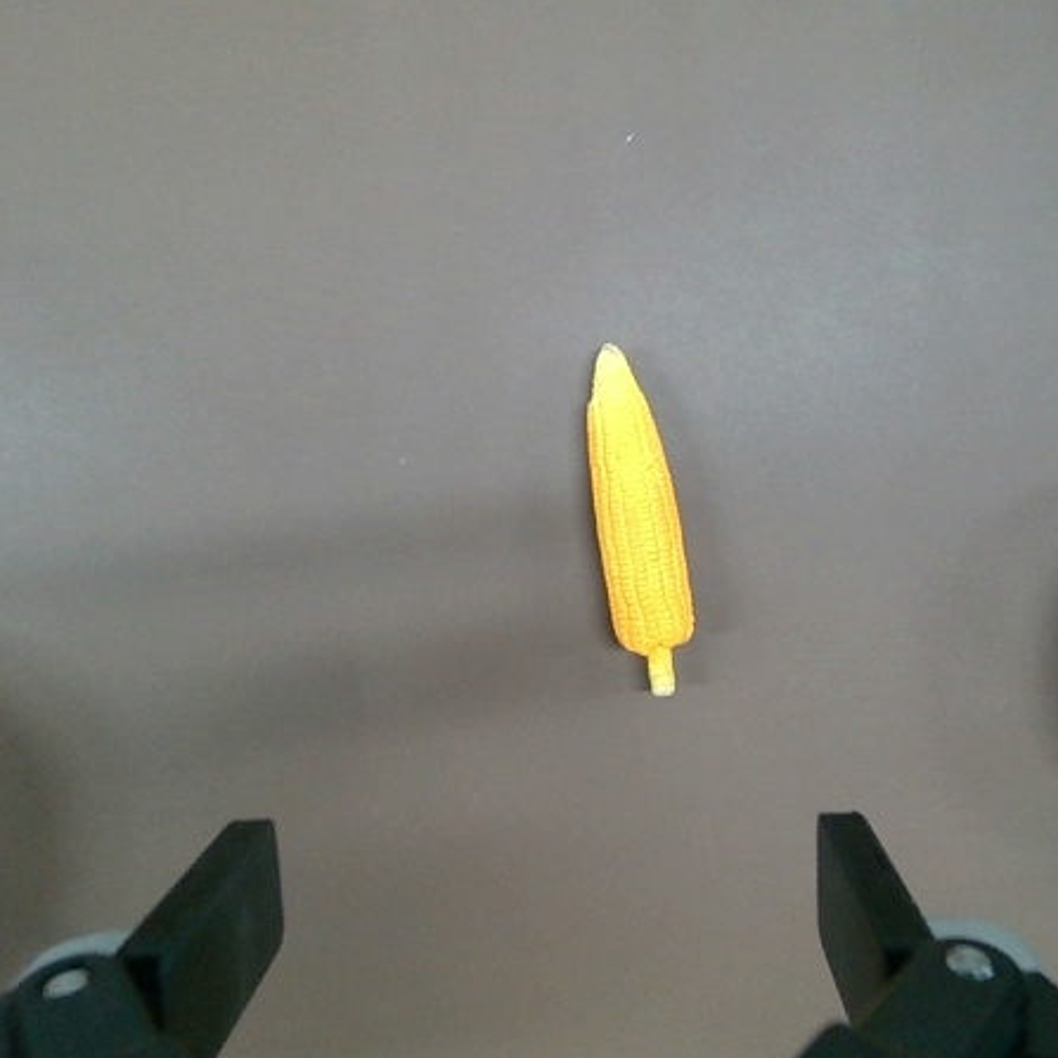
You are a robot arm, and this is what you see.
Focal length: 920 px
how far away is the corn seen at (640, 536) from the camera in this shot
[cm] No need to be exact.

Approximately 52 cm.

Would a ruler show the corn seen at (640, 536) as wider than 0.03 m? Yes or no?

Yes.

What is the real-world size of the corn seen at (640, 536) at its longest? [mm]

Approximately 207 mm.

